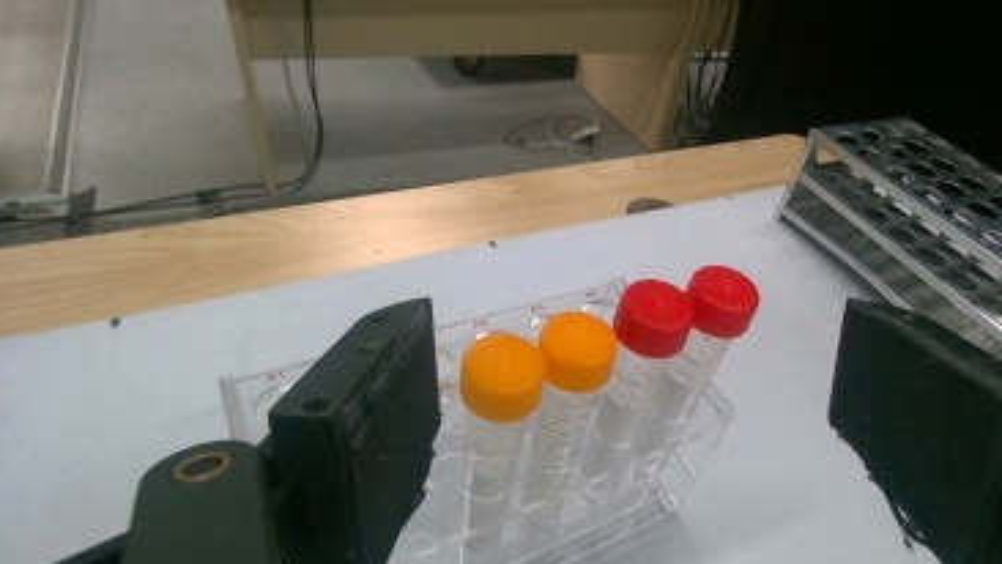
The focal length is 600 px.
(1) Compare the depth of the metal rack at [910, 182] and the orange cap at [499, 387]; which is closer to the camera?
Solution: the orange cap
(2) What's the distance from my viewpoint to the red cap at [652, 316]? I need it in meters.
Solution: 0.16 m
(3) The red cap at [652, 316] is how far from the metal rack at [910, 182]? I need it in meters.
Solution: 0.29 m
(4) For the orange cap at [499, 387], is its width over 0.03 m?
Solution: no
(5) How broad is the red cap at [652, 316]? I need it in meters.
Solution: 0.02 m
